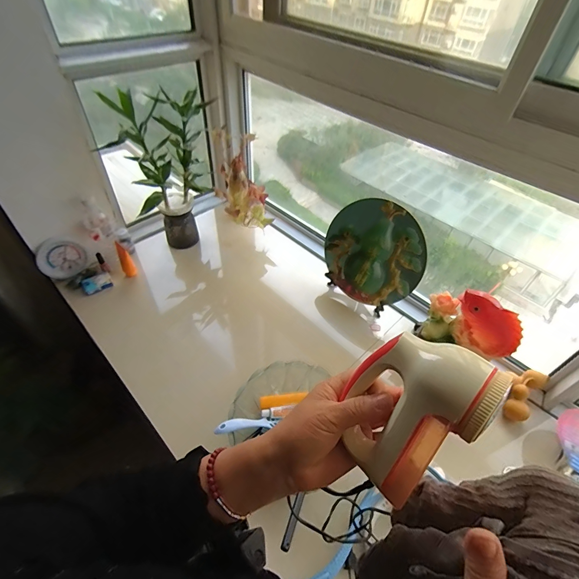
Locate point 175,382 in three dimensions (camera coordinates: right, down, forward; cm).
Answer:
(-36.0, 29.3, 105.1)

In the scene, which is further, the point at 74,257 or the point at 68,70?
the point at 74,257

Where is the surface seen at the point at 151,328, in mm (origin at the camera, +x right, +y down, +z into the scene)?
(-423, 119, 1022)

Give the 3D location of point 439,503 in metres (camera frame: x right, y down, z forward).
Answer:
(0.124, 0.178, 0.276)

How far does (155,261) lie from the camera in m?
1.172

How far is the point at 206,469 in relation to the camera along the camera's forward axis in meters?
0.312

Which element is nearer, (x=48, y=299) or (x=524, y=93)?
(x=524, y=93)

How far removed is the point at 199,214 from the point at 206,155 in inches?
8.13

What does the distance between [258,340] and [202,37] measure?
1201mm

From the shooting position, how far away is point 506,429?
0.777m

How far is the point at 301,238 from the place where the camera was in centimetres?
115.8

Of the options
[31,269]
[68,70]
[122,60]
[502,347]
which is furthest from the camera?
[31,269]

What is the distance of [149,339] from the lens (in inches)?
40.34

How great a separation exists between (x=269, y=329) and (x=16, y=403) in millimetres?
1000

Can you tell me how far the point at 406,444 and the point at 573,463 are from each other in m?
0.652

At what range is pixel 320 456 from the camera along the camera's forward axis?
27.9 cm

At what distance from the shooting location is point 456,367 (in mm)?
233

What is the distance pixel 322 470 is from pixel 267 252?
3.350 feet

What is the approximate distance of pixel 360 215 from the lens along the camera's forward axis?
892 millimetres

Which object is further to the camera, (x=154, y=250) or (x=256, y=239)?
(x=256, y=239)

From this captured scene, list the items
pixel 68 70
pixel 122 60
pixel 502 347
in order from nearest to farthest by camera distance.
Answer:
1. pixel 502 347
2. pixel 68 70
3. pixel 122 60

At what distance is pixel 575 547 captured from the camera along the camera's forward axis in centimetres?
20.1

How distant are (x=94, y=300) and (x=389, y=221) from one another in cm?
85.4
